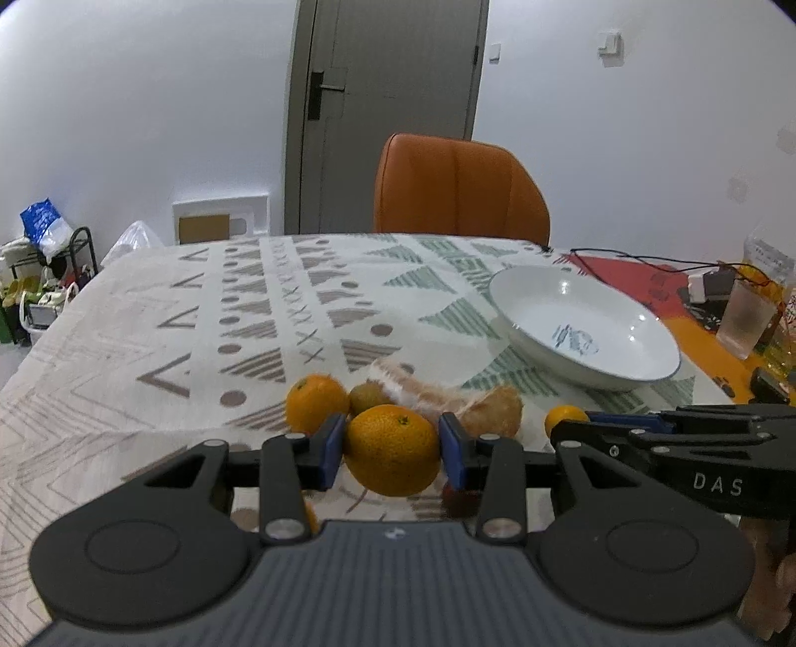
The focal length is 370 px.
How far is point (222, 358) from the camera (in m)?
0.254
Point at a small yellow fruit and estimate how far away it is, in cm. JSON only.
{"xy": [565, 412], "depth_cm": 18.3}
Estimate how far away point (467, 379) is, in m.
0.276
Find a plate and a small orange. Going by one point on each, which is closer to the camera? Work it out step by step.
Plate: pixel (573, 324), depth ≈ 36.5 cm
Small orange: pixel (313, 398), depth ≈ 20.1 cm
Depths: 20.1 < 36.5
Answer: small orange
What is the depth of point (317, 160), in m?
1.507
